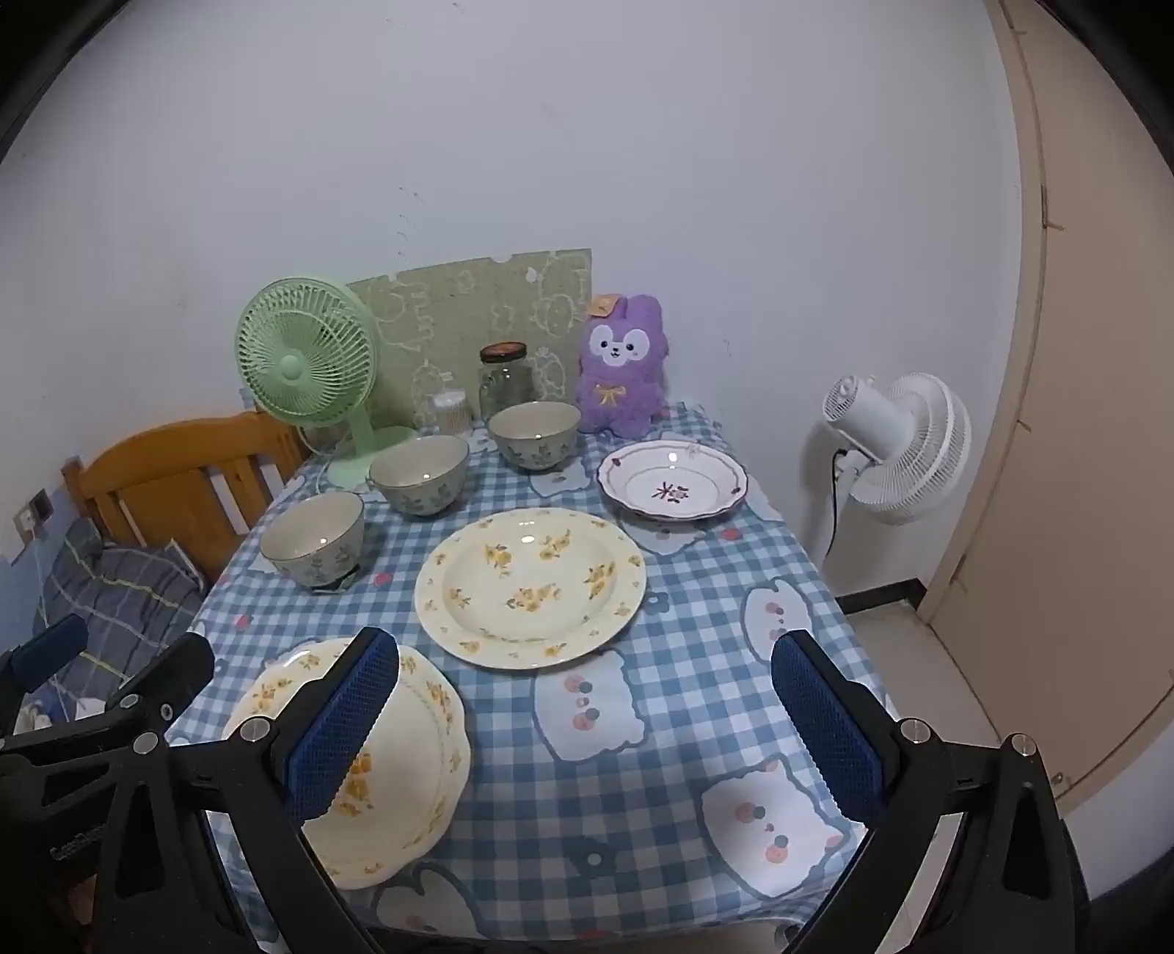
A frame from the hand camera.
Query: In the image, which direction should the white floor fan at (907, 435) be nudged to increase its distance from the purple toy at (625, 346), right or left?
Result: Right.
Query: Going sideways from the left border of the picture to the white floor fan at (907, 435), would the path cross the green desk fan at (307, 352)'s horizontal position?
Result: Yes.
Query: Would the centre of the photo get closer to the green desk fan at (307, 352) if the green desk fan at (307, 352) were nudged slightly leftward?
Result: No.
